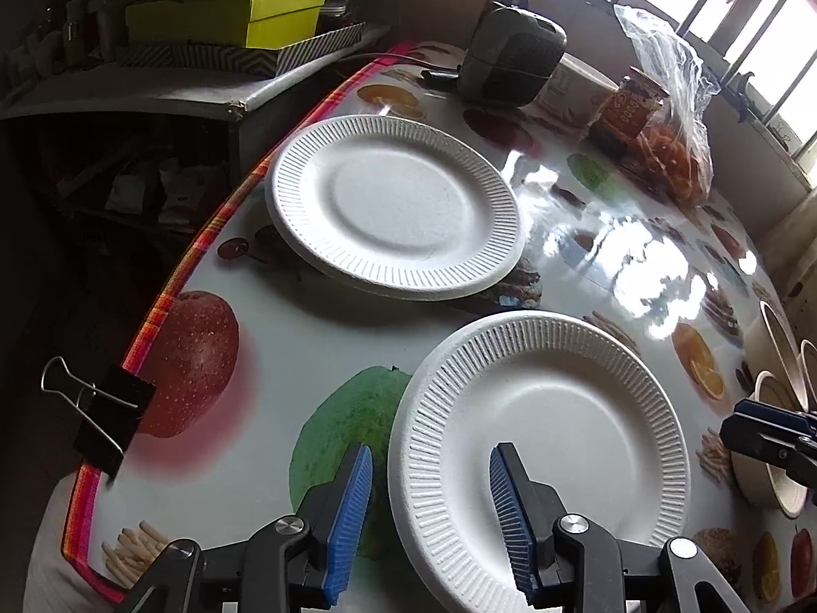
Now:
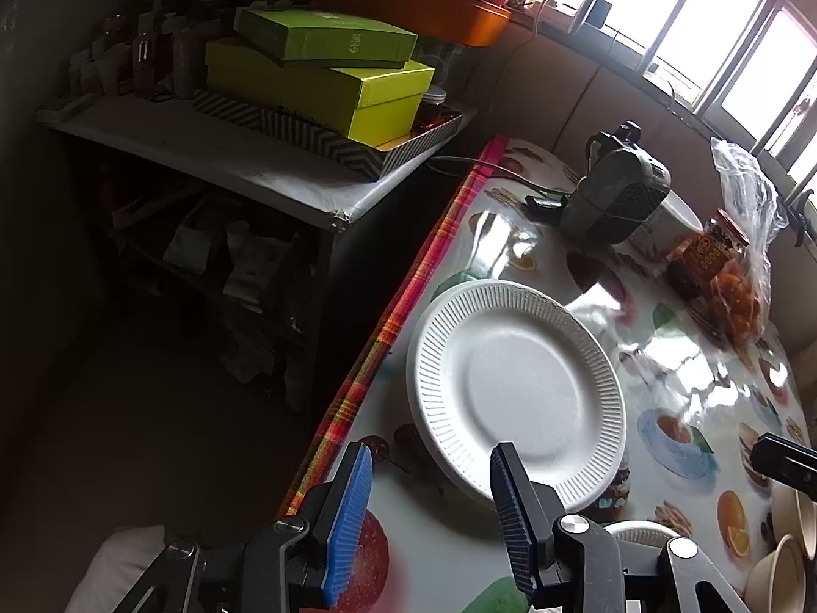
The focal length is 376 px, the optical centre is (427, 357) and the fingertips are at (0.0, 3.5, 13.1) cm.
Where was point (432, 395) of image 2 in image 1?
[290, 197]
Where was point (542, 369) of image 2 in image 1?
[420, 179]
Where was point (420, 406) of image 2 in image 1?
[278, 208]
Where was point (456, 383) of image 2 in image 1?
[320, 189]
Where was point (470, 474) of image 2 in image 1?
[334, 261]
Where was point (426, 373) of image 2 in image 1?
[284, 181]
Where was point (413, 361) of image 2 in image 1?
[271, 169]
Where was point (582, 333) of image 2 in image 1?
[466, 152]
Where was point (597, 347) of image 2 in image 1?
[484, 162]
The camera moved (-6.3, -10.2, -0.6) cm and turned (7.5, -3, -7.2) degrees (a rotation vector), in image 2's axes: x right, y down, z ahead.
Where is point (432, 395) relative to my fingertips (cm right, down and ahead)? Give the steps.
Match in image 1: (290, 197)
Lens distortion: too large to triangulate
Depth ≈ 22.0 cm
Right of the camera = (x - centre x) × depth / focal length = (432 - 427) × 22.0 / 376 = 0.3 cm
Down from the camera = (y - centre y) × depth / focal length = (395 - 357) × 22.0 / 376 = 2.2 cm
From the fingertips = (right, down, depth) - fingertips = (0.3, 2.2, 22.0) - (0.0, 3.5, 13.1) = (0.3, -1.3, 8.9) cm
If I closed now, would that point be between the fingertips? no
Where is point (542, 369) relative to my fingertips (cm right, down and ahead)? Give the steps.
Match in image 1: (420, 179)
Lens distortion: too large to triangulate
Depth ≈ 27.0 cm
Right of the camera ≈ 8.6 cm
Down from the camera ≈ 0.9 cm
From the fingertips = (right, down, depth) - fingertips = (8.6, 0.9, 27.0) - (0.0, 3.5, 13.1) = (8.6, -2.6, 13.9) cm
If I closed now, would that point be between the fingertips? no
